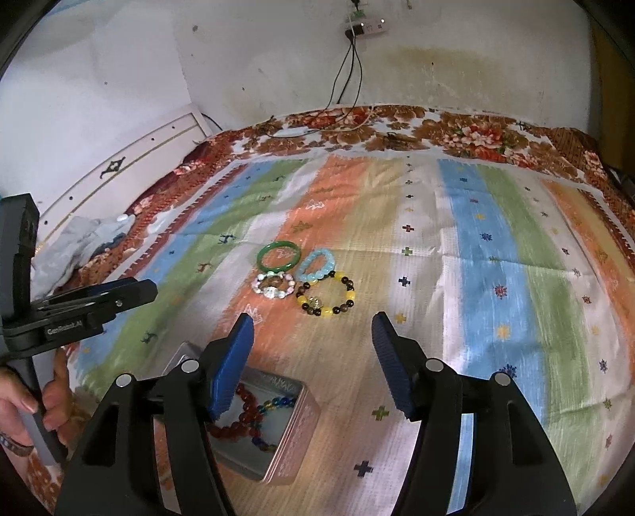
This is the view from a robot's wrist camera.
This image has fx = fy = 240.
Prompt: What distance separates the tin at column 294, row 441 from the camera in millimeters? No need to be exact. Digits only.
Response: 149

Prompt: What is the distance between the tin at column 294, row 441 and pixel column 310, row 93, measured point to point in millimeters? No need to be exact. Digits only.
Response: 1166

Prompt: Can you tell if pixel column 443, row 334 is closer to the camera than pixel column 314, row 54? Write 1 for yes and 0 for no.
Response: 1

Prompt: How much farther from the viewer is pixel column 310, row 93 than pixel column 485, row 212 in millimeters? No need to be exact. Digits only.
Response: 527

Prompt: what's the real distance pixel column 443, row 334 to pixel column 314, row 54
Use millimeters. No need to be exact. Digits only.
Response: 1104

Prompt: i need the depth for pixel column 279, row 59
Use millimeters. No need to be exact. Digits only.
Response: 813

